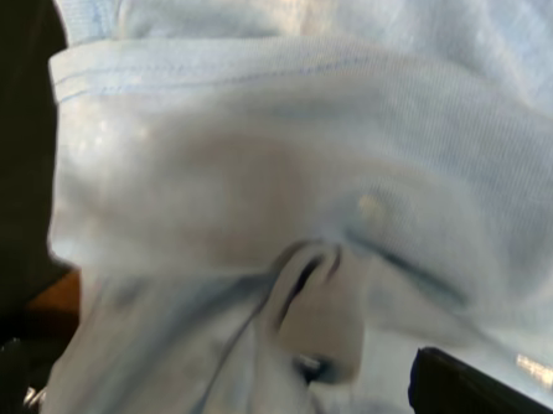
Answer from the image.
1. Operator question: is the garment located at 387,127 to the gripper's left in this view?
nope
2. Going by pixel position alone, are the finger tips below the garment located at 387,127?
yep
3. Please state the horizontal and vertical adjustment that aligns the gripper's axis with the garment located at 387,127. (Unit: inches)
right: 2.1 in; up: 1.7 in
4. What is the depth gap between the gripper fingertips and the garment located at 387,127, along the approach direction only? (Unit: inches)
2.2 in
